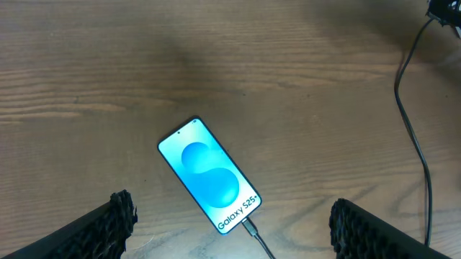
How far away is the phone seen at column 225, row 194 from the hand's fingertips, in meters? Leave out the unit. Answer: 0.233
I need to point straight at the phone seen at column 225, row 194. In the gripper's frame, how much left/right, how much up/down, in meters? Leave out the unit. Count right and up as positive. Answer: [-0.010, -0.149]
